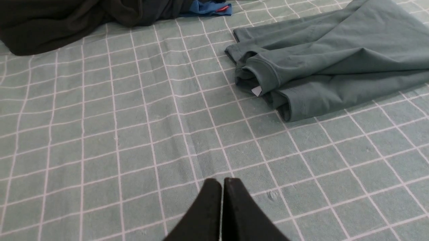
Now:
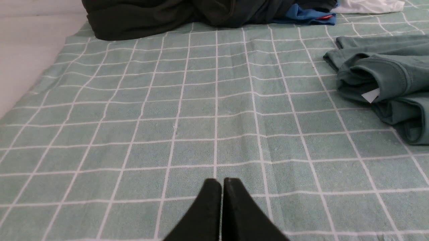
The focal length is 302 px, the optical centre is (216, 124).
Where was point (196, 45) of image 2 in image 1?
[115, 50]
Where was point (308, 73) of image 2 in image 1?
[215, 69]
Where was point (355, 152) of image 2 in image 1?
[252, 134]
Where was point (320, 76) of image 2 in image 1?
[224, 71]
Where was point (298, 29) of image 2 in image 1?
[202, 23]
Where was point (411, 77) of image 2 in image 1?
[279, 77]
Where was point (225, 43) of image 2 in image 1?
[141, 44]
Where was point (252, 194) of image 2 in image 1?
[186, 183]
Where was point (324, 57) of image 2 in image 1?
[225, 52]
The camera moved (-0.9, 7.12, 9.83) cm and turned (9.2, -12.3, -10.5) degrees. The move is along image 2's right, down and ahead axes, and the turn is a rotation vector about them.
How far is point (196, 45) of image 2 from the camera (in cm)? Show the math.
Same point in image 1: (115, 50)
Lens distortion: small
With the camera's turn undone = (115, 50) rotated by (-9.2, 12.3, 10.5) degrees = (194, 92)
Shift in y = 92 - 45 = 47 px
Pixels from centre = 92 - 124 = -32 px
Depth = (focal length * move down - pixels from centre * move ahead) / shift = (302 * 7.12 - (-32) * 9.83) / 47 = (2150.24 - (-314.56)) / 47 = 2464.8 / 47 = 52.4 cm
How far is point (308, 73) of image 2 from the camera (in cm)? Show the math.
Same point in image 1: (215, 69)
Lens distortion: small
With the camera's turn undone = (215, 69) rotated by (-9.2, 12.3, 10.5) degrees = (286, 124)
Shift in y = 124 - 73 = 51 px
Pixels from centre = 124 - 124 = 0 px
Depth = (focal length * move down - pixels from centre * move ahead) / shift = (302 * 7.12 - 0 * 9.83) / 51 = (2150.24 - 0) / 51 = 2150.24 / 51 = 42.2 cm
